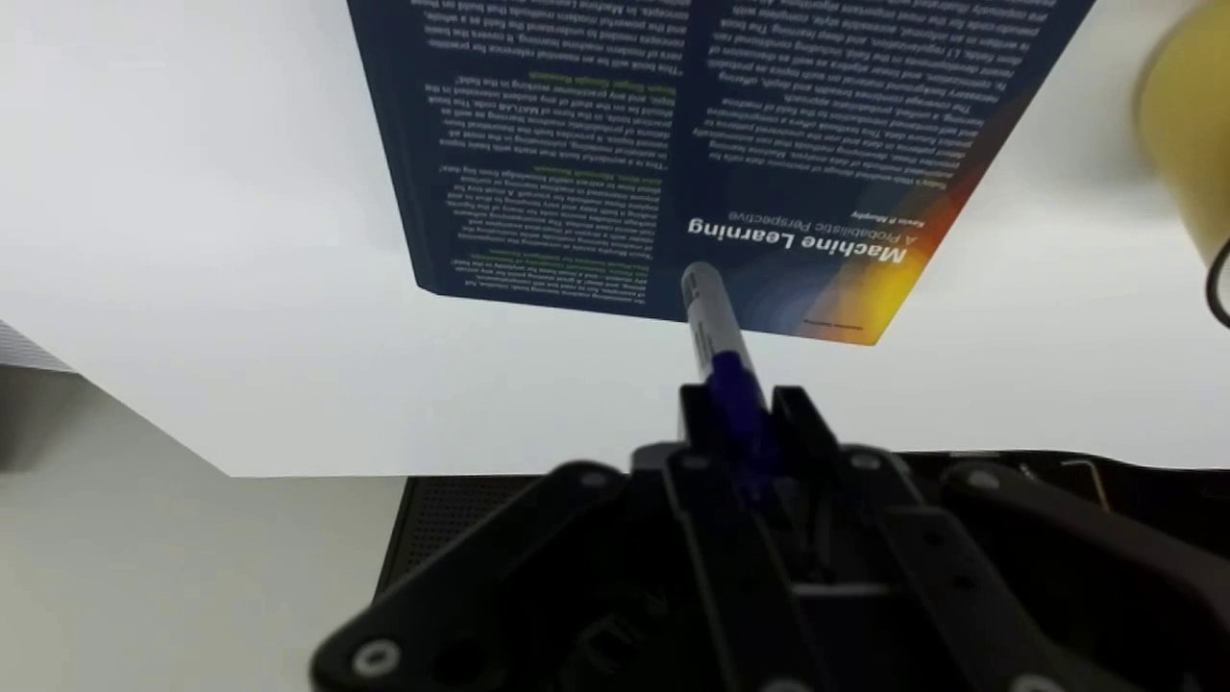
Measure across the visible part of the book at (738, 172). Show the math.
Real size ≈ 20.7 cm
Endpoints: (390, 172), (984, 172)
Size in the image = 984 − 390 = 594 px
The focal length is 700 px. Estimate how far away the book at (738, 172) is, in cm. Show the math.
Depth = focal length × real size ÷ size in the image = 700 × 20.7 ÷ 594 = 24.4 cm
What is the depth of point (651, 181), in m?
0.25
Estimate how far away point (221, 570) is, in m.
0.94
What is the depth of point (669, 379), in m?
0.42
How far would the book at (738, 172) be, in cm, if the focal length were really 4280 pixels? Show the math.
Depth = focal length × real size ÷ size in the image = 4280 × 20.7 ÷ 594 = 149.2 cm
